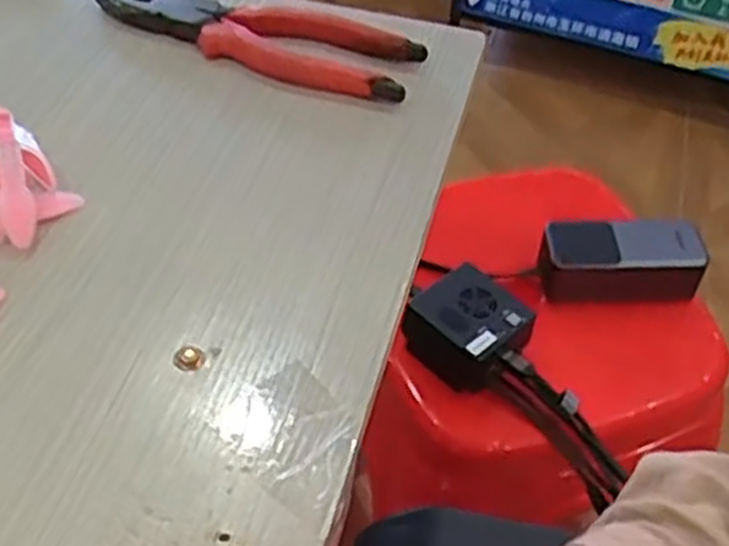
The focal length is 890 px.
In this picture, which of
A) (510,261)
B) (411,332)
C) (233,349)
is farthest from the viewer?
(510,261)

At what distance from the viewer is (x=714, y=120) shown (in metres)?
1.810

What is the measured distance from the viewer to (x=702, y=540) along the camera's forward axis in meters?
0.297

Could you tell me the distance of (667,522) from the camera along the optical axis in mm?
307

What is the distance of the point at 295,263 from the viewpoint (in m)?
0.390

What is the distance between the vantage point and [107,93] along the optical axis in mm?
463

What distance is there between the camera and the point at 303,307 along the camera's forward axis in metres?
0.371

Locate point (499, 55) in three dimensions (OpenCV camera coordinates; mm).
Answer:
(286, -462, 1899)

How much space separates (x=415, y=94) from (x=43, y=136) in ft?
0.613

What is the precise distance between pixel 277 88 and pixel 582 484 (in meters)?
0.383

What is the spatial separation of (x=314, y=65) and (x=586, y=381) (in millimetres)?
422

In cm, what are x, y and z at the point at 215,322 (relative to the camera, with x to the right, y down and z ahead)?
(-6.1, 2.0, 36.4)

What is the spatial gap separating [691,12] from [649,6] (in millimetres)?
78

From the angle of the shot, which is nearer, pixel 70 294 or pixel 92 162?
pixel 70 294

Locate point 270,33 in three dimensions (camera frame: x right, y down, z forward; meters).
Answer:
(-0.052, -0.131, 0.488)

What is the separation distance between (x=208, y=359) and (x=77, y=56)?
0.223 metres

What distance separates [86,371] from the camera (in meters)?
0.351

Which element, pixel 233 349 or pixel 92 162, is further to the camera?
pixel 92 162

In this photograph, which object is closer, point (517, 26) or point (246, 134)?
point (246, 134)

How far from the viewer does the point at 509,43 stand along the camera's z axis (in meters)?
1.837

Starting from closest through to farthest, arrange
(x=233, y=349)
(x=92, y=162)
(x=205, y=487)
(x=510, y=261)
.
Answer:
(x=205, y=487)
(x=233, y=349)
(x=92, y=162)
(x=510, y=261)

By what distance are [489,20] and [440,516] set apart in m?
1.520

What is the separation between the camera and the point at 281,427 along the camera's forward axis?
33.5cm
